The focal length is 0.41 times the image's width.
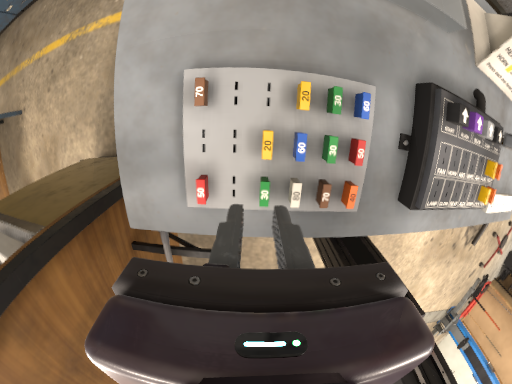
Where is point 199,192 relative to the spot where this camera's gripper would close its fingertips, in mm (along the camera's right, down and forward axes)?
(-65, -18, 65)

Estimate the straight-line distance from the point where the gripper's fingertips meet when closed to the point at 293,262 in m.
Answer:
0.071

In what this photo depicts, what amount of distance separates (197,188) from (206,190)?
0.046ft

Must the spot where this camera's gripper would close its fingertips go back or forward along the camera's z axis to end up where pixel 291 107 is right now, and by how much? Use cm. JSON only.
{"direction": "forward", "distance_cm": 5.4}

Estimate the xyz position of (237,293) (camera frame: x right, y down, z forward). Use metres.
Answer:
(-0.006, 0.033, 0.062)

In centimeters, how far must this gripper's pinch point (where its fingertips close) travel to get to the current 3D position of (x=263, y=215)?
12.4

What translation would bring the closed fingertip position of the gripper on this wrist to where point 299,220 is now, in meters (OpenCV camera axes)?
(0.060, 0.022, 0.126)

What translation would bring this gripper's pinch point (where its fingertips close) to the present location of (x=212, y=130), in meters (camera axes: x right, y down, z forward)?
(-0.051, -0.089, 0.062)

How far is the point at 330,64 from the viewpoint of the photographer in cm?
21.2

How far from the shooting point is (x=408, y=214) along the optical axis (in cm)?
29.2

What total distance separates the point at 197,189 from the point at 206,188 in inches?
0.53

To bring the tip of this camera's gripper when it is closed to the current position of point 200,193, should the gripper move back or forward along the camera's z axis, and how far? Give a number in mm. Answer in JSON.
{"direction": "forward", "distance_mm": 66}

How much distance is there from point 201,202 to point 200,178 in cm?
2.8

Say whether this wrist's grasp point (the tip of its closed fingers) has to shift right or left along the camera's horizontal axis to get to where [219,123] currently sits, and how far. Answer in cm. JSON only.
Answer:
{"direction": "left", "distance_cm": 4.3}

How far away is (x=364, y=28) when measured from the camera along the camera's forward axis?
189 mm

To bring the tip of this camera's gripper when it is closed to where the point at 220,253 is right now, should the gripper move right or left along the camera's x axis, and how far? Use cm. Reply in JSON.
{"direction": "left", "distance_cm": 1.9}

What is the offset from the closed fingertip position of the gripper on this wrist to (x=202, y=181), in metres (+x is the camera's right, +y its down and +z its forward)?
(-0.061, -0.031, 0.061)

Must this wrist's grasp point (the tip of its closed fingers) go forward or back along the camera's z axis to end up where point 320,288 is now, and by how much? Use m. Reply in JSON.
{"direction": "back", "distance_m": 0.098}

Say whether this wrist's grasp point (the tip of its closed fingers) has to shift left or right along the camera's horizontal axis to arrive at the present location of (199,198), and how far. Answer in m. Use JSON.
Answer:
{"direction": "left", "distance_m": 0.066}

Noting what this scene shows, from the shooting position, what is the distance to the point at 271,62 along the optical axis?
0.696 ft
